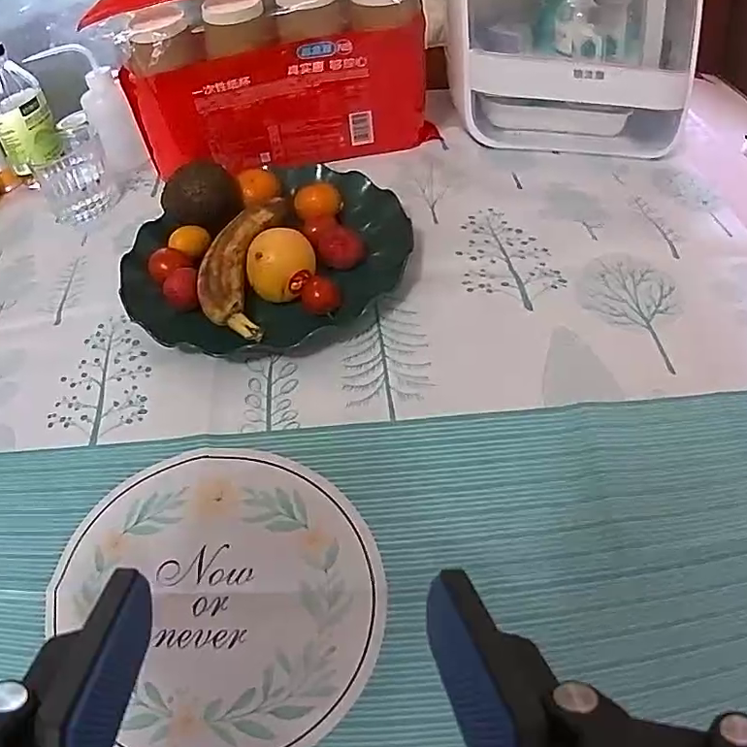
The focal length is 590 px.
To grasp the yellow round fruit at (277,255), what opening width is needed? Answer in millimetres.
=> ~50 millimetres
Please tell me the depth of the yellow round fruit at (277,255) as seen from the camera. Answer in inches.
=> ~16.2 inches
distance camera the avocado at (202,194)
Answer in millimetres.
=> ~473 millimetres
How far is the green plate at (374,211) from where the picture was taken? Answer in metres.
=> ~0.477 metres
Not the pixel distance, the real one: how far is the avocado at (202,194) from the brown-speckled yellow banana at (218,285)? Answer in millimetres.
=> ~109 millimetres
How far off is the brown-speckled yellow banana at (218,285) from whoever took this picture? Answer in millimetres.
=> ~423 millimetres
